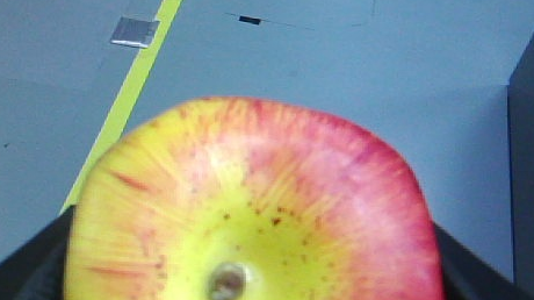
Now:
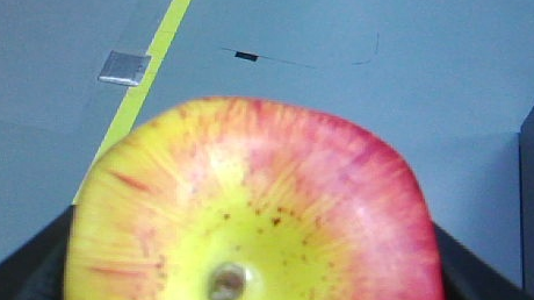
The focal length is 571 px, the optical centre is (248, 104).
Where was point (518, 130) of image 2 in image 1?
[506, 83]
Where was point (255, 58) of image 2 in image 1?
[259, 22]
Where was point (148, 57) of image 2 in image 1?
[156, 22]
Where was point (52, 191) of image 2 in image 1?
[70, 143]
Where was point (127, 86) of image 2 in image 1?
[137, 48]
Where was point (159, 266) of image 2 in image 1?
moved
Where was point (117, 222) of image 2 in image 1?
moved
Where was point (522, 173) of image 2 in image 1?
[511, 120]
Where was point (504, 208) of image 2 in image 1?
[494, 152]
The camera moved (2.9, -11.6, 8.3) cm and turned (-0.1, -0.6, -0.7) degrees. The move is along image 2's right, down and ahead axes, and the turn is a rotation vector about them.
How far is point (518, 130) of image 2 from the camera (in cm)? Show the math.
Same point in image 1: (506, 83)
Lens distortion: small
Corrected for the turn = (506, 83) rotated by (0.1, 0.6, 0.7) degrees = (513, 85)
Shift in y = 85 - 130 = -45 px
Pixels from centre = 85 - 104 = -19 px
Depth = (focal length * move down - pixels from centre * move ahead) / shift = (571 * (-11.6) - (-19) * 8.3) / (-45) = (-6623.6 - (-157.7)) / (-45) = -6465.9 / (-45) = 143.7 cm
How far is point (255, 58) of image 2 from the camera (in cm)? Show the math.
Same point in image 1: (259, 22)
Lens distortion: small
Corrected for the turn = (259, 22) rotated by (0.1, 0.6, 0.7) degrees = (266, 21)
Shift in y = 21 - 58 = -37 px
Pixels from centre = 21 - 104 = -83 px
Depth = (focal length * move down - pixels from centre * move ahead) / shift = (571 * (-11.6) - (-83) * 8.3) / (-37) = (-6623.6 - (-688.9)) / (-37) = -5934.7 / (-37) = 160.4 cm
